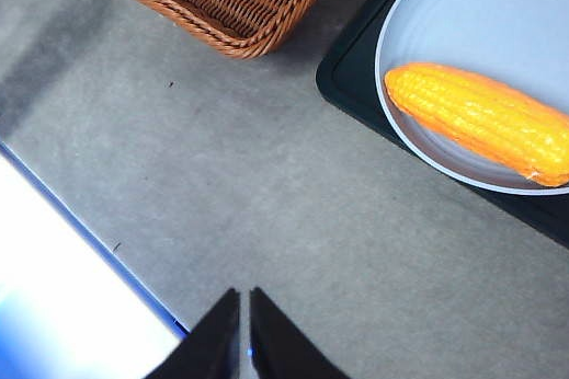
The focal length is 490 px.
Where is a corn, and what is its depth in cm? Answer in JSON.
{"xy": [490, 118], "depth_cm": 30.8}
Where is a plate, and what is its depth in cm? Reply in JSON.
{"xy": [494, 9], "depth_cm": 36.7}
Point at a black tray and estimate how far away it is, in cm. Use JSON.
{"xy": [346, 69], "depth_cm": 40.2}
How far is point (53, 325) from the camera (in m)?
0.43
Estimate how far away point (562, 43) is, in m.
0.34
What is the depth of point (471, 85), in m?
0.32
